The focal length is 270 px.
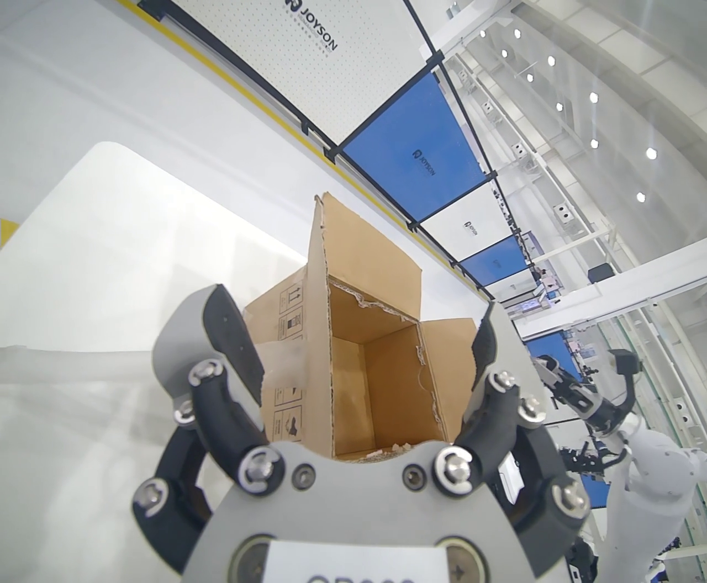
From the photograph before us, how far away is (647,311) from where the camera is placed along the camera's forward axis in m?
4.399

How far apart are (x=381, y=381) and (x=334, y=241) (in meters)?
0.325

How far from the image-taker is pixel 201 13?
1.531 m

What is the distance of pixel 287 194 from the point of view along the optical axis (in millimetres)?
1780

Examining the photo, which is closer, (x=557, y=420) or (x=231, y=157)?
(x=231, y=157)

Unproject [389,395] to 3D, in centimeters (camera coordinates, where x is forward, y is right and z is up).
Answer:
(53.8, 6.3, -21.2)

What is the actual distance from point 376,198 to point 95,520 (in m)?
2.925

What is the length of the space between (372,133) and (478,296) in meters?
3.261

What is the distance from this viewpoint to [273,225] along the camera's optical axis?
1547 millimetres

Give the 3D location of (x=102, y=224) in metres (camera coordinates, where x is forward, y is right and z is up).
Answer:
(0.326, -0.335, 0.088)

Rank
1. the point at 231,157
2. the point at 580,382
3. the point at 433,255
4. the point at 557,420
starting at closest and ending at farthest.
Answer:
the point at 580,382 → the point at 231,157 → the point at 557,420 → the point at 433,255

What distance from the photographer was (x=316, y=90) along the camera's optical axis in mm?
1987

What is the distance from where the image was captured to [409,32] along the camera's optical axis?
1.694 meters

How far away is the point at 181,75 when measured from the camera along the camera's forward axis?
4.873 feet

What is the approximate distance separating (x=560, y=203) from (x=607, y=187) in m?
1.085

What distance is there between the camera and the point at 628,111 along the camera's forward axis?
407.1 centimetres

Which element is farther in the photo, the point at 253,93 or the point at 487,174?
the point at 487,174

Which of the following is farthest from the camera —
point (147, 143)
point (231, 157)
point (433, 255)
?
point (433, 255)

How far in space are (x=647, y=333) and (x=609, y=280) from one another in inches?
55.03

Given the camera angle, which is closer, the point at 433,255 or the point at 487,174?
the point at 487,174

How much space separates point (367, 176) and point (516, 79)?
561.2 cm

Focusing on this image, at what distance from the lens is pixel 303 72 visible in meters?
1.872

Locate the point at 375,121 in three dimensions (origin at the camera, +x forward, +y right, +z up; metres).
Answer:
(2.210, 0.144, 1.455)
